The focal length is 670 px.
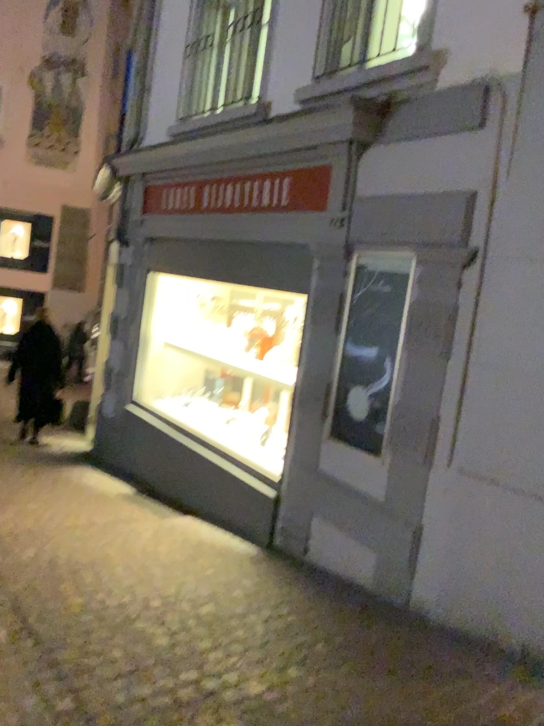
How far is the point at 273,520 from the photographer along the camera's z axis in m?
4.26

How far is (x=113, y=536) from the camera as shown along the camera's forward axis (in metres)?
4.40

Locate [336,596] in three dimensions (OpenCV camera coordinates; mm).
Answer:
(333, 1195, 3478)

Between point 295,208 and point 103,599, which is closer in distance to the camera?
point 103,599

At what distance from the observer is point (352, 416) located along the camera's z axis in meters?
3.83

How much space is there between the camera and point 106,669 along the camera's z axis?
271 cm

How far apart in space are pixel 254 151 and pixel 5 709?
11.7 feet

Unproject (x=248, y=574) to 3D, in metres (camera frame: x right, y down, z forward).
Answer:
(-0.13, 1.19, 3.83)

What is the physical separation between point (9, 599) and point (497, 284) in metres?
2.78

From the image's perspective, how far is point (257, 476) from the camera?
4870 mm

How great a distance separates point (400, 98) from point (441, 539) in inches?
90.2

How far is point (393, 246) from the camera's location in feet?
11.7

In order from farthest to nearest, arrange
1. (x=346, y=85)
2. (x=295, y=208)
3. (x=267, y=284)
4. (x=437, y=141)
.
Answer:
1. (x=267, y=284)
2. (x=295, y=208)
3. (x=346, y=85)
4. (x=437, y=141)

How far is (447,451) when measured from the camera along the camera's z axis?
3212mm

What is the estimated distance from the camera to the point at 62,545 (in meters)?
4.15

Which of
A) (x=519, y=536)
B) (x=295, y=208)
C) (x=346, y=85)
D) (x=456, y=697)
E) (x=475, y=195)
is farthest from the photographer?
(x=295, y=208)

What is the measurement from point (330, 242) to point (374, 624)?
2.16m

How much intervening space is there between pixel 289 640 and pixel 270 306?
2.24 metres

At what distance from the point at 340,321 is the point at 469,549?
1449mm

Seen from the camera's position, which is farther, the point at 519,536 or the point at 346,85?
the point at 346,85

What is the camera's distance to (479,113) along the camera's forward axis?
3148mm

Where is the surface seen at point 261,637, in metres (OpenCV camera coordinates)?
(-0.05, 1.22, 3.02)
